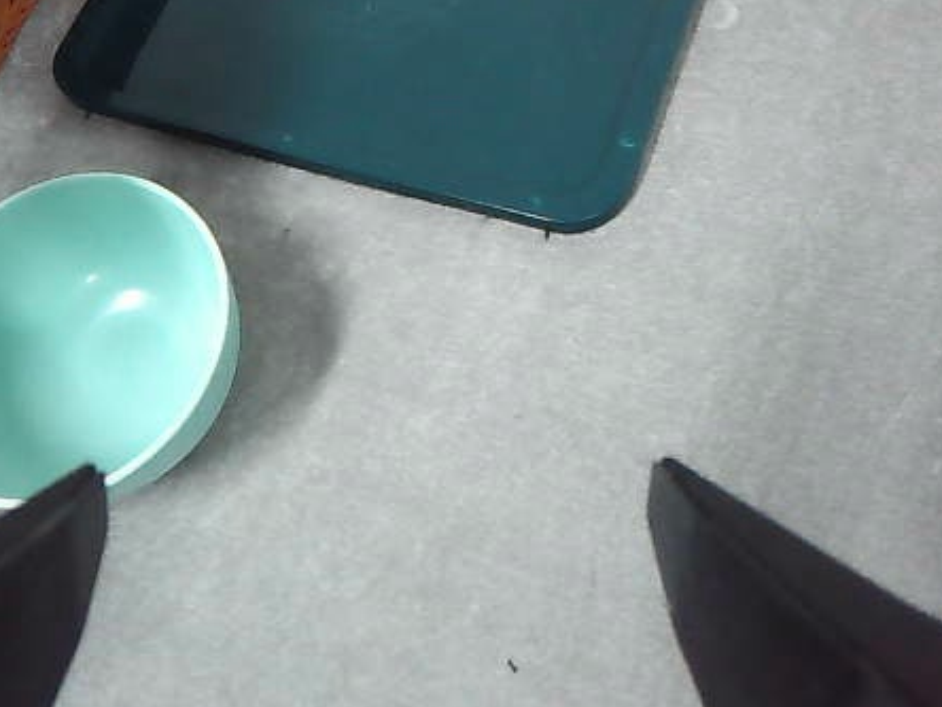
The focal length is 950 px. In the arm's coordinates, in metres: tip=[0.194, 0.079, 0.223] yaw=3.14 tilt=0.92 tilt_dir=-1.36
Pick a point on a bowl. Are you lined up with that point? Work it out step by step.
Bowl: at (66, 334)
Spot straight below the gripper: (549, 678)
Error right in the image ≈ -0.179 m
Error up in the image ≈ 0.128 m
Image right, in the arm's axes = (cos(yaw), sin(yaw)) = (cos(3.14), sin(3.14)) = (-1.000, 0.002)
Image up, in the arm's axes = (-sin(yaw), cos(yaw)) = (-0.002, -1.000)
Move = error right × image right + error up × image up = -0.179 × (-1.000, 0.002) + 0.128 × (-0.002, -1.000) = (0.179, -0.128) m
Goal = tip + move = (0.194, 0.079) + (0.179, -0.128) = (0.373, -0.049) m
Length of the move = √(0.179² + (-0.128)²) = 0.220 m
Lined up (within 0.02 m)? 0.220 ≥ 0.02, so no
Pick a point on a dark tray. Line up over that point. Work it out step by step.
Dark tray: at (393, 20)
Spot straight below the gripper: (549, 678)
Error right in the image ≈ -0.043 m
Error up in the image ≈ 0.261 m
Image right, in the arm's axes = (cos(yaw), sin(yaw)) = (cos(3.14), sin(3.14)) = (-1.000, 0.002)
Image up, in the arm's axes = (-sin(yaw), cos(yaw)) = (-0.002, -1.000)
Move = error right × image right + error up × image up = -0.043 × (-1.000, 0.002) + 0.261 × (-0.002, -1.000) = (0.042, -0.261) m
Goal = tip + move = (0.194, 0.079) + (0.042, -0.261) = (0.236, -0.182) m
Length of the move = √(0.042² + (-0.261)²) = 0.264 m
Lined up before moving (within 0.02 m)? 0.264 ≥ 0.02, so no
